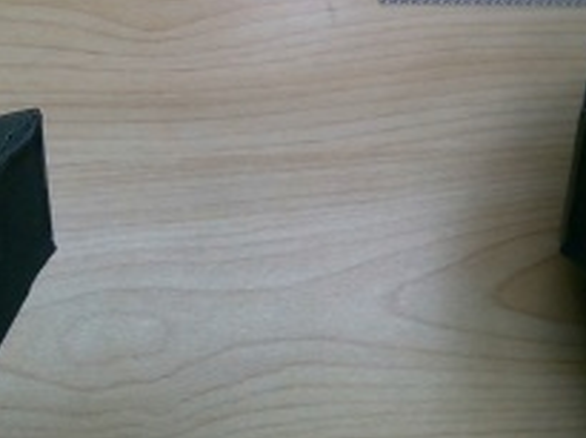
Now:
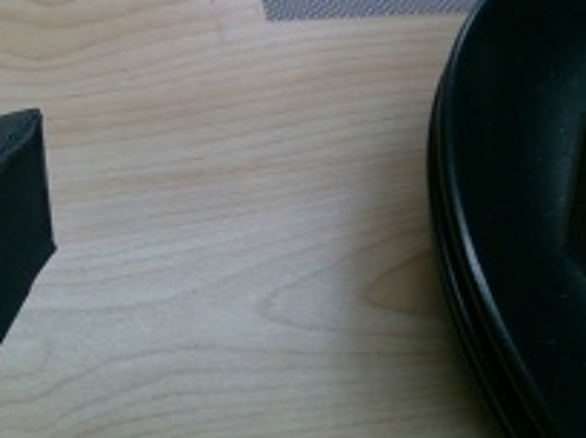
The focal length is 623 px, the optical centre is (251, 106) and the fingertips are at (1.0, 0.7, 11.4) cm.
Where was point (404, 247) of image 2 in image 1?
[534, 248]
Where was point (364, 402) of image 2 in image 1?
[499, 409]
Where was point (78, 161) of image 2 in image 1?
[191, 137]
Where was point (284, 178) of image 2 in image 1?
[406, 167]
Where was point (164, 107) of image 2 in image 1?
[278, 86]
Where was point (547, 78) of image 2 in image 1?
out of view
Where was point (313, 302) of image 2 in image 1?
[439, 298]
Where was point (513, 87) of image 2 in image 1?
out of view
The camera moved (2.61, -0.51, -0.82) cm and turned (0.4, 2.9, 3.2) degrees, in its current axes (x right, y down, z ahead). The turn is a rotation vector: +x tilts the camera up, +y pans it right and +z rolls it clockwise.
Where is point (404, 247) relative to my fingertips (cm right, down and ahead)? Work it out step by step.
Same point in image 1: (534, 248)
Lens distortion: small
With the camera's turn undone = (534, 248) rotated by (-0.4, -2.9, -3.2) degrees = (505, 235)
Disparity in x = 505 − 404 = 101 px
Pixels from centre = 505 − 251 = 254 px
Depth = (focal length × move right − pixels from centre × move ahead) / disparity = (623 × 2.61 − 254 × (-0.82)) / 101 = (1626.03 − (-208.28)) / 101 = 1834.31 / 101 = 18.2 cm
Right of the camera = (x − centre x) × depth / focal length = (404 − 251) × 18.2 / 623 = 4.5 cm
Down from the camera = (y − centre y) × depth / focal length = (247 − 106) × 18.2 / 623 = 4.1 cm
From the fingertips = (right, down, depth) − fingertips = (4.5, 4.1, 18.2) − (1.0, 0.7, 11.4) = (3.5, 3.4, 6.8) cm
Between the fingers? no
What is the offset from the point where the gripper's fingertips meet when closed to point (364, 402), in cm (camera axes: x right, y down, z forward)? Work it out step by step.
Same point in image 1: (499, 409)
Lens distortion: small
With the camera's turn undone = (499, 409) rotated by (-0.4, -2.9, -3.2) degrees = (480, 395)
Disparity in x = 480 − 364 = 116 px
Pixels from centre = 480 − 251 = 229 px
Depth = (focal length × move right − pixels from centre × move ahead) / disparity = (623 × 2.61 − 229 × (-0.82)) / 116 = (1626.03 − (-187.78)) / 116 = 1813.81 / 116 = 15.6 cm
Right of the camera = (x − centre x) × depth / focal length = (364 − 251) × 15.6 / 623 = 2.8 cm
Down from the camera = (y − centre y) × depth / focal length = (402 − 106) × 15.6 / 623 = 7.4 cm
From the fingertips = (right, down, depth) − fingertips = (2.8, 7.4, 15.6) − (1.0, 0.7, 11.4) = (1.8, 6.7, 4.2) cm
Between the fingers? no
